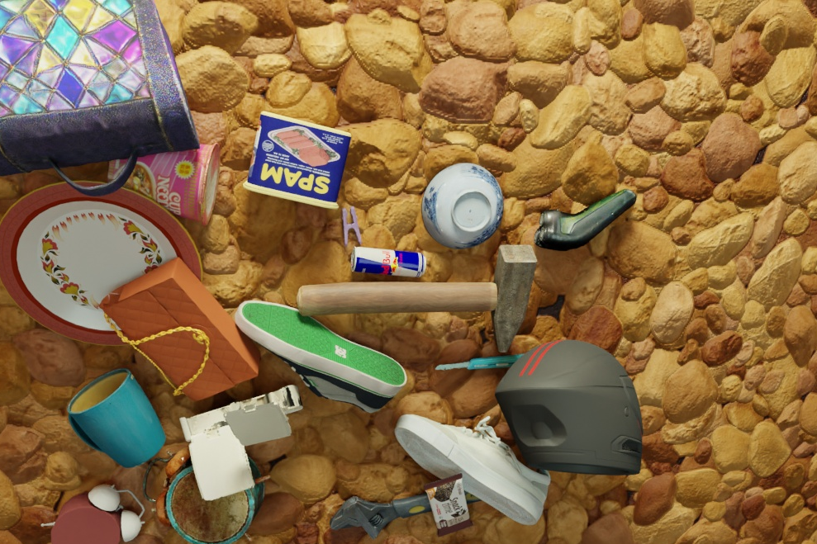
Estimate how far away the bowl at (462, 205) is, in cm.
98.0
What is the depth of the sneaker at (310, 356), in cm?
97.9
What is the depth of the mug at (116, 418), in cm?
94.8
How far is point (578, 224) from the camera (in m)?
0.99
